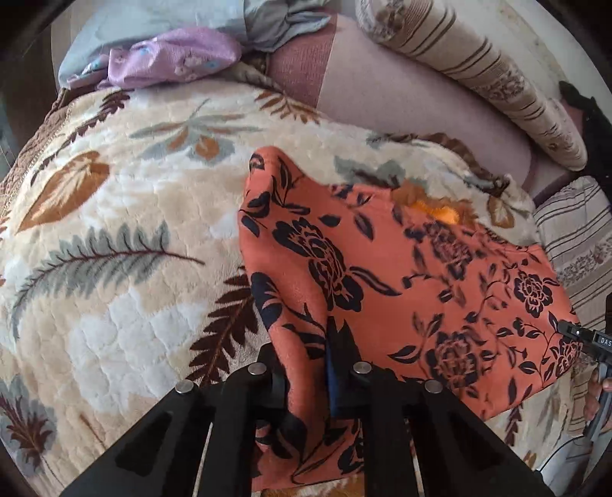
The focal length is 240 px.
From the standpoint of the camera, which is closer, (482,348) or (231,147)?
(482,348)

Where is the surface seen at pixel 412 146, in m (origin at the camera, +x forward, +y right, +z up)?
(0.376, 0.205, 0.223)

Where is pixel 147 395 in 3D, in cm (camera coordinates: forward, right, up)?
(11.7, -11.1, -9.3)

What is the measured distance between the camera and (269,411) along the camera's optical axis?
6.8 cm

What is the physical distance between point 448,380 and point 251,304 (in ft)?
0.618

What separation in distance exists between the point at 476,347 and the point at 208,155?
36.2 centimetres

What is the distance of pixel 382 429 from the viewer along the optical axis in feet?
0.165

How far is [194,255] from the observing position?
0.578ft

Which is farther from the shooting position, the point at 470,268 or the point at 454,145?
the point at 454,145

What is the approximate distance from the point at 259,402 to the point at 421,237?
22.2 centimetres

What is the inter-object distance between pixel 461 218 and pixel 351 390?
323 mm

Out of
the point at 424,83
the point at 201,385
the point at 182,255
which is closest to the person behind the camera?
the point at 201,385

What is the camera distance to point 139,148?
20.9 centimetres

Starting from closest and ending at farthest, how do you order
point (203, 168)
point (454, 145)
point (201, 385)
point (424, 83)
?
1. point (201, 385)
2. point (203, 168)
3. point (424, 83)
4. point (454, 145)

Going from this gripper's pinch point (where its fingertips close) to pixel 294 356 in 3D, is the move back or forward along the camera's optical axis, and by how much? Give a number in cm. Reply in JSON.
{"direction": "back", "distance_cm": 4.5}

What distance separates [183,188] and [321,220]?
136mm

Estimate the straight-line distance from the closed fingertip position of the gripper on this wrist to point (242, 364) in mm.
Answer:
60

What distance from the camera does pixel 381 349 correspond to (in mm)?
165

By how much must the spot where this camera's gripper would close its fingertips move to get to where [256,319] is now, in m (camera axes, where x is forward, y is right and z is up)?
(0.039, -0.036, -0.007)

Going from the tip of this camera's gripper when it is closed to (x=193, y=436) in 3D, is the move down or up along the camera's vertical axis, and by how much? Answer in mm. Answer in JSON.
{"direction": "down", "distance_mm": 18}

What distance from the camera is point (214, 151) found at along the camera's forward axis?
234 mm

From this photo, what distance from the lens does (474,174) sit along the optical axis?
384 millimetres

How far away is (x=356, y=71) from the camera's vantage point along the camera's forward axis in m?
0.300

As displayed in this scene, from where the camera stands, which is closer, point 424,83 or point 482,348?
point 482,348

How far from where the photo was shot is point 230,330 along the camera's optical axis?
0.159m

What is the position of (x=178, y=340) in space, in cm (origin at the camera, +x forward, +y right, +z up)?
(14.4, -9.0, -5.5)

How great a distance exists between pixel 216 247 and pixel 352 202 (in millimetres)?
138
